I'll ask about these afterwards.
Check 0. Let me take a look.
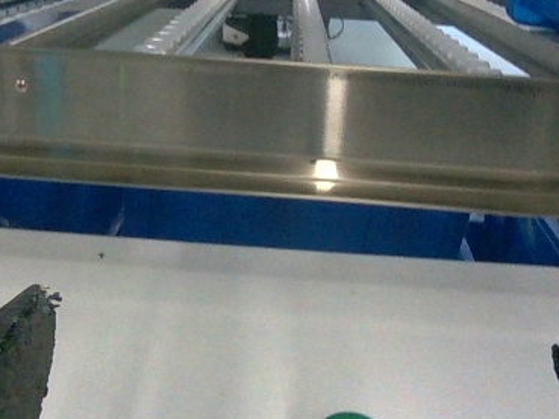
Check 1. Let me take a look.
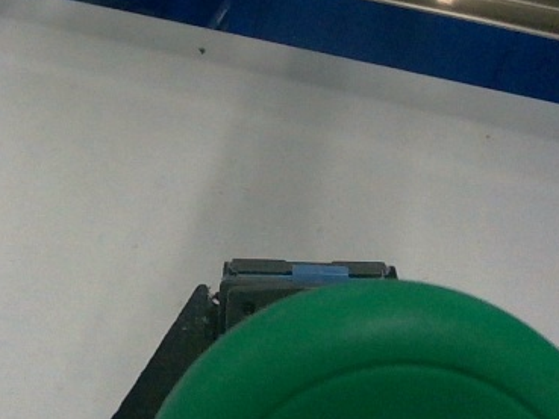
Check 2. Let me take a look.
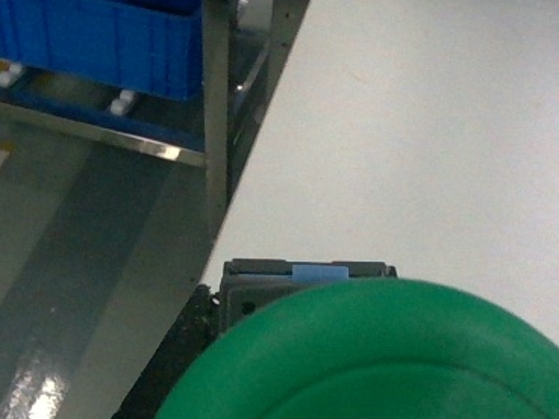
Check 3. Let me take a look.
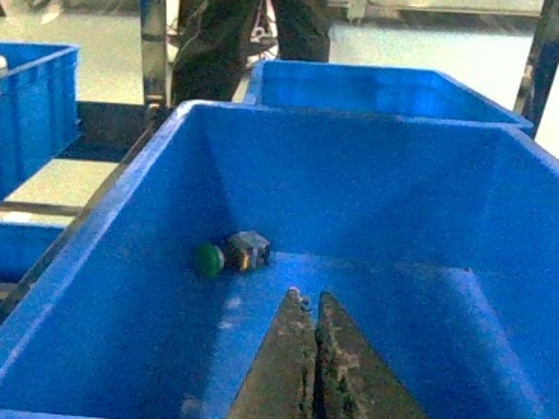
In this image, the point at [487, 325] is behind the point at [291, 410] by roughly 53.6 cm.
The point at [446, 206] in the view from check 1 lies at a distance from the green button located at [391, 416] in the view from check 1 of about 32.1 cm.
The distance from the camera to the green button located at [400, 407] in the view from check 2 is 7.2 cm.
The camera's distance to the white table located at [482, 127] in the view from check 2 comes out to 42.4 cm.
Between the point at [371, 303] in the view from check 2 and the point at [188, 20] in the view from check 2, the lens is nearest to the point at [371, 303] in the view from check 2.
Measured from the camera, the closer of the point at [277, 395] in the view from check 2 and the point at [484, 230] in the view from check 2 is the point at [277, 395] in the view from check 2.
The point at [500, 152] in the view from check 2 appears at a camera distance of 41.2 cm.
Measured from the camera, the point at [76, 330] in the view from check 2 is 108.9 cm away.
